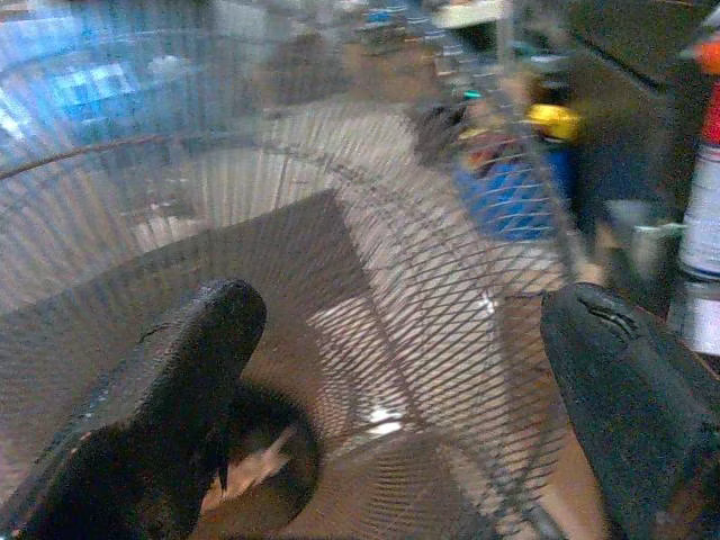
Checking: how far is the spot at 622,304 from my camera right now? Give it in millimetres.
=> 83 mm
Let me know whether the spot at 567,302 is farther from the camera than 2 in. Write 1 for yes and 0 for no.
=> 1
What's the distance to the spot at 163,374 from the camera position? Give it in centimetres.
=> 6.7 cm
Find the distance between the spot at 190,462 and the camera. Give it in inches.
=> 2.7 in
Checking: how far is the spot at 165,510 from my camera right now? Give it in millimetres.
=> 64 mm
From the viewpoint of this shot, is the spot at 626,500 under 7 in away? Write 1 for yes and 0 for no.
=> 1
